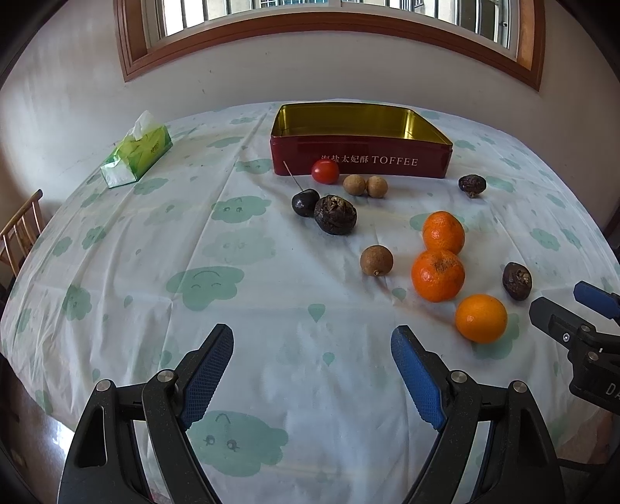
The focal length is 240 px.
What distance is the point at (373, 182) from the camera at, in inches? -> 9.1 in.
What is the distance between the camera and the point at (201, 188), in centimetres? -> 27.3 cm.
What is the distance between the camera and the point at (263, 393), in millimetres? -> 129 mm.
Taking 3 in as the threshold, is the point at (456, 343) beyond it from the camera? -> Yes.
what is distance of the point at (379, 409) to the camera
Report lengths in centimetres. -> 11.9 cm.
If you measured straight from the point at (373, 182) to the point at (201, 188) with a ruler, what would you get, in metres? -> 0.211 m.
